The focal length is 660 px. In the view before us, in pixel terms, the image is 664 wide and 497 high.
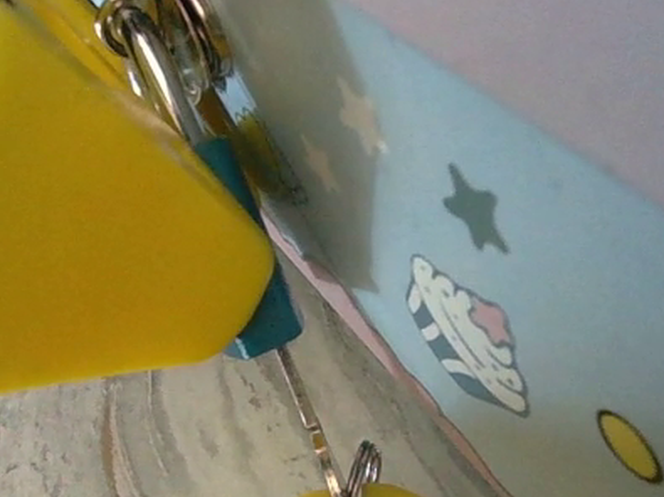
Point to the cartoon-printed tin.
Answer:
(595, 276)

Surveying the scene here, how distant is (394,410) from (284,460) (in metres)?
0.02

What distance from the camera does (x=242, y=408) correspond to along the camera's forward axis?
5.21 inches

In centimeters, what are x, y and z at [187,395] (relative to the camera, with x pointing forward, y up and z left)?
(13.8, -3.1, 3.1)

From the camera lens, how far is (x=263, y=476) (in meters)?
0.12

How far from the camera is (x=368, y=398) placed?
0.12 meters

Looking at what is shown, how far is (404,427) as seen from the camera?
0.390ft

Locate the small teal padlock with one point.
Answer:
(263,313)

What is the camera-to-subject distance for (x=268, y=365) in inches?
5.34

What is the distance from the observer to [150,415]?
13.9 cm

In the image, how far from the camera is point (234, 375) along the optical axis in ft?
0.45

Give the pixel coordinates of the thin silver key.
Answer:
(306,400)

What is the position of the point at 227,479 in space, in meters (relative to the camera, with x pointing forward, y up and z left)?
(0.126, -0.045, 0.020)

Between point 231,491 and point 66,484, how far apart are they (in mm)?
40

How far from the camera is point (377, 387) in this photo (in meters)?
0.12
